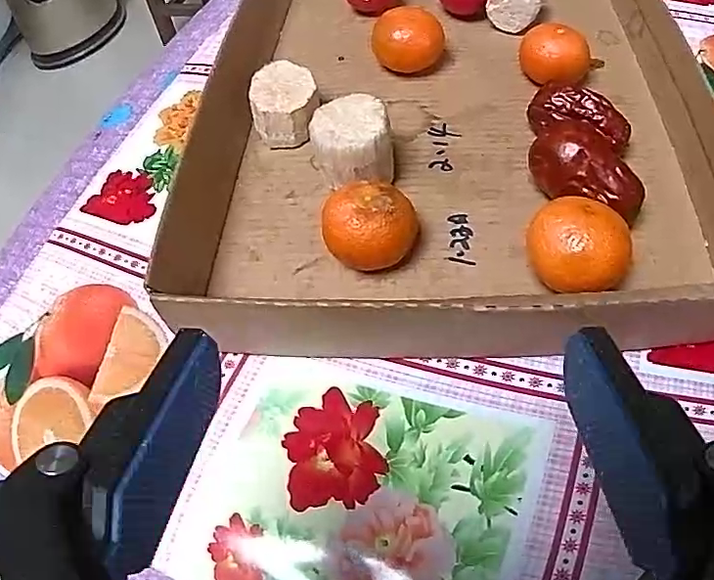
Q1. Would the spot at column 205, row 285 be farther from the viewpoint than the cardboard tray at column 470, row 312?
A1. yep

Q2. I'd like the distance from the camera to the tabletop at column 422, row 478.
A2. 17.7 cm

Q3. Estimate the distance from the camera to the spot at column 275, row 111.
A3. 24.5 cm

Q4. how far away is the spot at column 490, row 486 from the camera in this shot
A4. 17.3 cm

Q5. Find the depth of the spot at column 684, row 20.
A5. 28.8 cm

